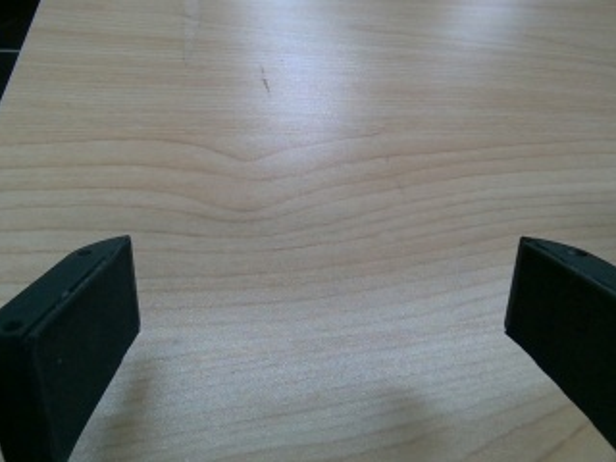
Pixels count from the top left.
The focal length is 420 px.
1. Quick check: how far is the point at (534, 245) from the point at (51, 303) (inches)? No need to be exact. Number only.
4
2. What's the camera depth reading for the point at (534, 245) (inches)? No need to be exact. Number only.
4
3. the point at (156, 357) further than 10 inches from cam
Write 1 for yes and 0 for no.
0
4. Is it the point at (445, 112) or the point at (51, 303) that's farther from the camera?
point at (445, 112)
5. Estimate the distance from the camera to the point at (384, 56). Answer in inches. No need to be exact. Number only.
9
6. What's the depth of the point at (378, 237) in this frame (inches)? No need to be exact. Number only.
6
